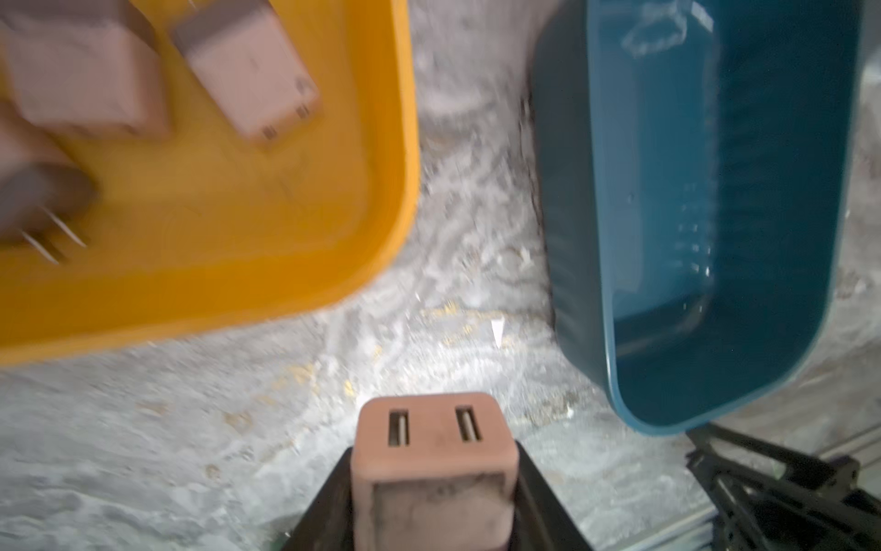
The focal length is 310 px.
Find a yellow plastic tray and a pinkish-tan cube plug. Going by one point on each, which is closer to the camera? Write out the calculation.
Yellow plastic tray: pixel (231, 232), depth ≈ 15.8 cm
Pinkish-tan cube plug: pixel (436, 458), depth ≈ 6.8 cm
Compare the depths: 6.8 < 15.8
Answer: pinkish-tan cube plug
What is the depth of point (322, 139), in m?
0.159
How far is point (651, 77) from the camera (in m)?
0.200
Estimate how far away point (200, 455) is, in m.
0.178
